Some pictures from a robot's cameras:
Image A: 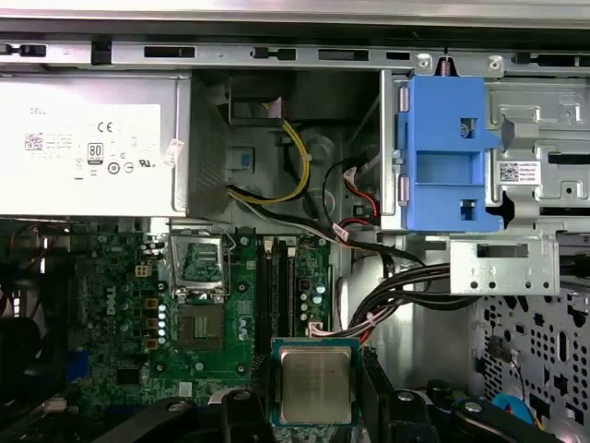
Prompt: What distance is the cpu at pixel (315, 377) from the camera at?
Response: 14.8 centimetres

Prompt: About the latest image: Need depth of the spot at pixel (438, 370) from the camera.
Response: 35.7 centimetres

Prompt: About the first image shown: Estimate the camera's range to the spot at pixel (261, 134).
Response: 35.3 centimetres

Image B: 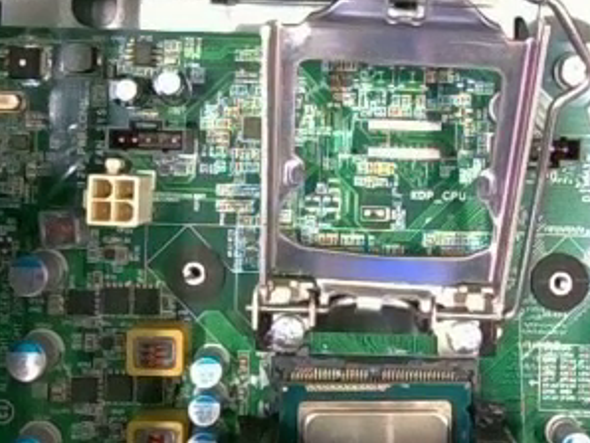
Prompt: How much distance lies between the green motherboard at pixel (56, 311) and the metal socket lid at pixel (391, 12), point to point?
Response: 9.1 centimetres

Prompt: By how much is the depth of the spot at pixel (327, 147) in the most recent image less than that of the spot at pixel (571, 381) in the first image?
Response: 7.9 centimetres

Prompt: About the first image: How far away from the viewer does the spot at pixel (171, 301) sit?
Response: 33.7 centimetres

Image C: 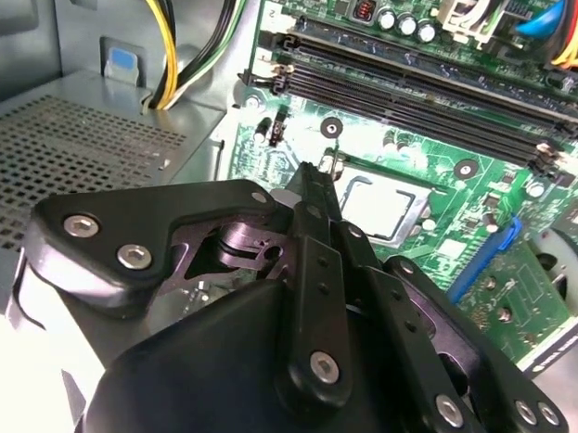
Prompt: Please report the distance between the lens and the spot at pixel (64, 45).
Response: 20.0 centimetres

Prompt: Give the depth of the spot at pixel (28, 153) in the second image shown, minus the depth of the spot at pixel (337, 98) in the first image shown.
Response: -9.4 centimetres

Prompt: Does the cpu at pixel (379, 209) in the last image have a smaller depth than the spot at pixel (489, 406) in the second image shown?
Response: no

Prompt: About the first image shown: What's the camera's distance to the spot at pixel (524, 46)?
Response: 19.2 centimetres

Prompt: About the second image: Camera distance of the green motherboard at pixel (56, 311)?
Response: 16.5 centimetres

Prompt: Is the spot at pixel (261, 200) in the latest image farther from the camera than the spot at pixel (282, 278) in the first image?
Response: no

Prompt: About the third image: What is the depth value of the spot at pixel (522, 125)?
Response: 17.8 centimetres

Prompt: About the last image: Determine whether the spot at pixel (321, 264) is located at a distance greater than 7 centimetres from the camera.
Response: yes

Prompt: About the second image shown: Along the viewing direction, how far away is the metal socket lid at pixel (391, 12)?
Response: 13.2 centimetres

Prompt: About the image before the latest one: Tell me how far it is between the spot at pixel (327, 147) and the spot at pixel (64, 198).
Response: 5.5 centimetres

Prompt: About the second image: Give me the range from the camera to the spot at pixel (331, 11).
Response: 13.3 centimetres

